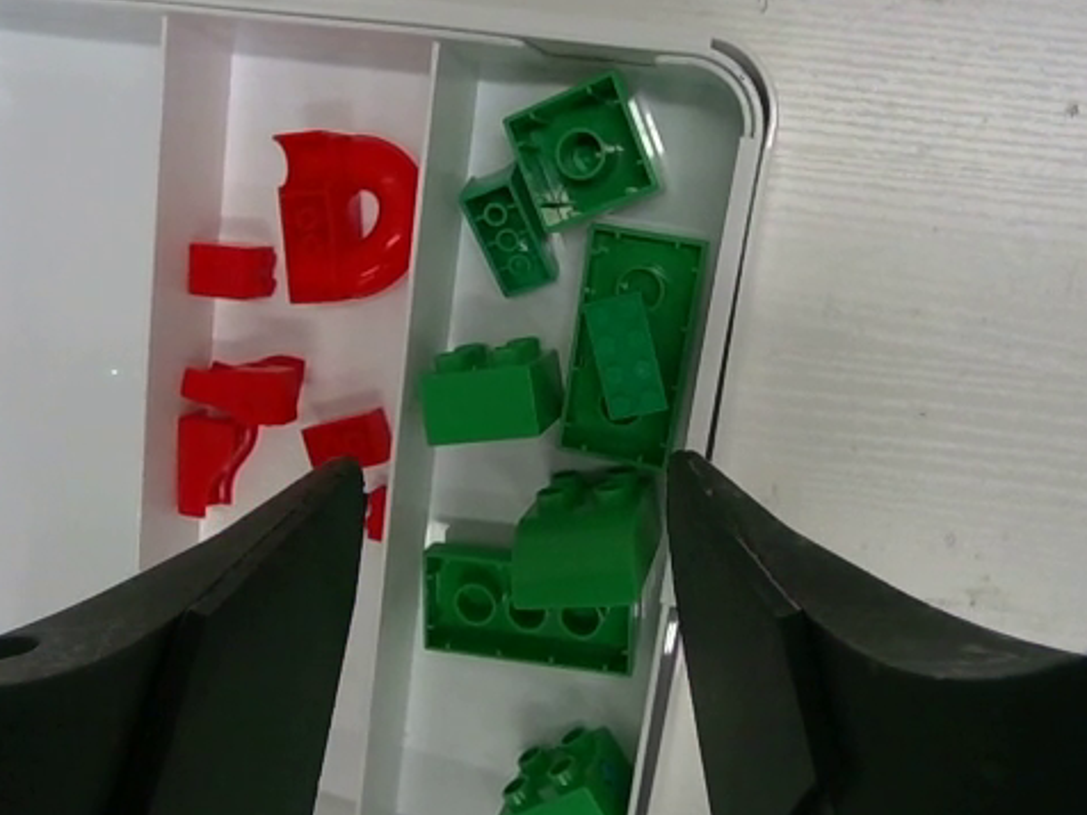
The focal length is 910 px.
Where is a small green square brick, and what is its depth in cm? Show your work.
Location: (498, 204)
Endpoints: (486, 176), (531, 288)
Apparent size = sqrt((531 - 486)^2 + (288 - 176)^2) = 121 px
True size: about 3.4 cm
Distance from the camera = focal length * true size / apparent size = 910 * 3.4 / 121 = 25.6 cm
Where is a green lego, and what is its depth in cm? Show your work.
Location: (583, 144)
Endpoints: (523, 180), (650, 124)
Apparent size = sqrt((650 - 523)^2 + (180 - 124)^2) = 139 px
True size: about 3.5 cm
Distance from the camera = focal length * true size / apparent size = 910 * 3.5 / 139 = 22.9 cm
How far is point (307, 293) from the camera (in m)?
0.26
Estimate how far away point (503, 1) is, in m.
0.26
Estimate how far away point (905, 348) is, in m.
0.25
